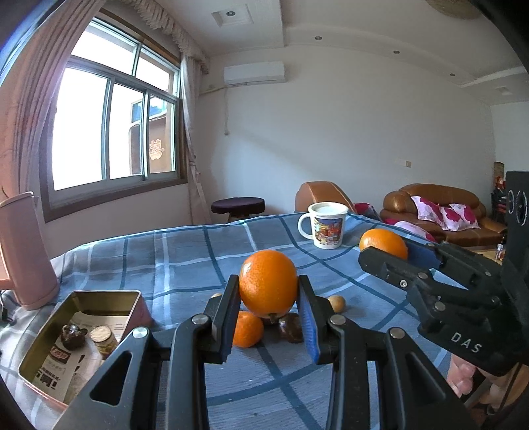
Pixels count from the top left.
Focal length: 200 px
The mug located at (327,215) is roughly 4.6 in across.
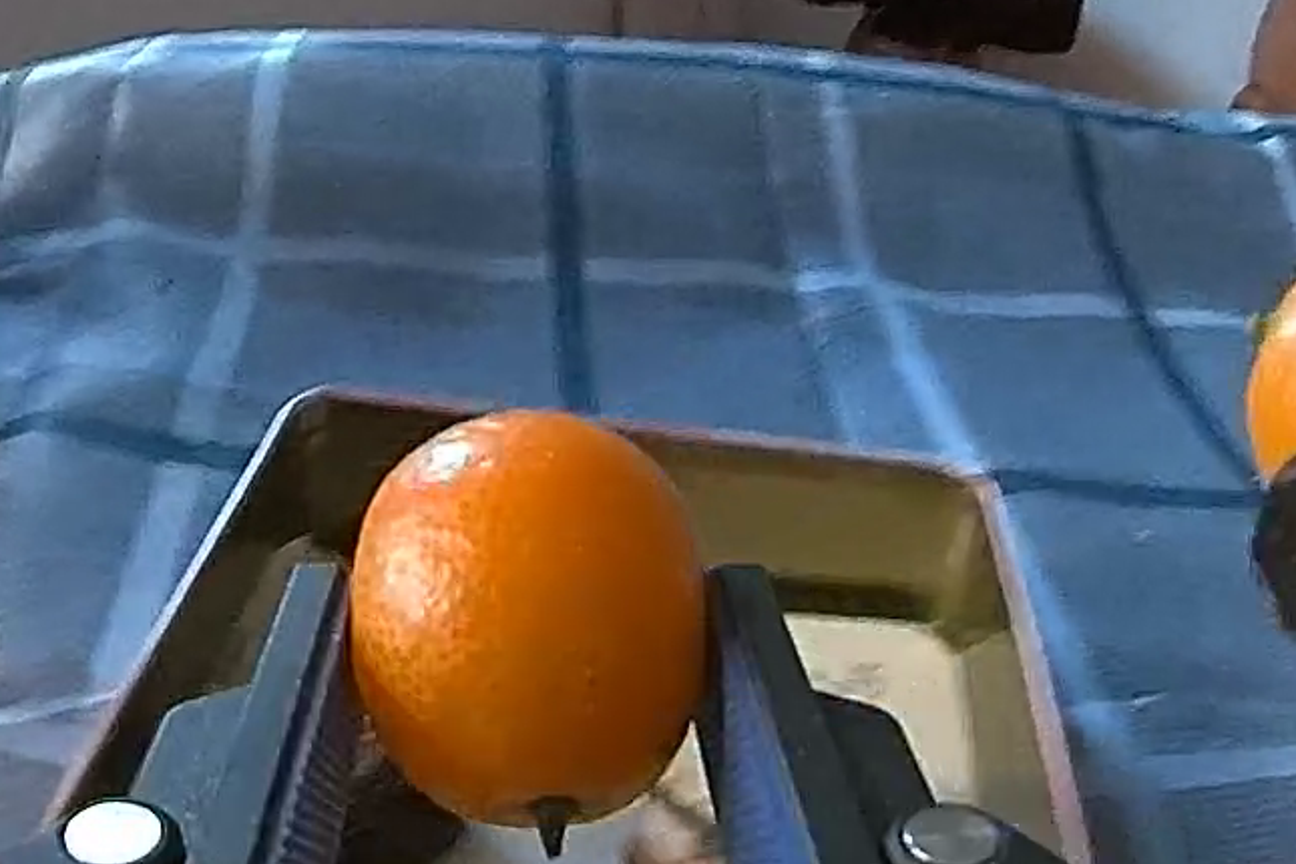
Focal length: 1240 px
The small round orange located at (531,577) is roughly 1.2 in across.
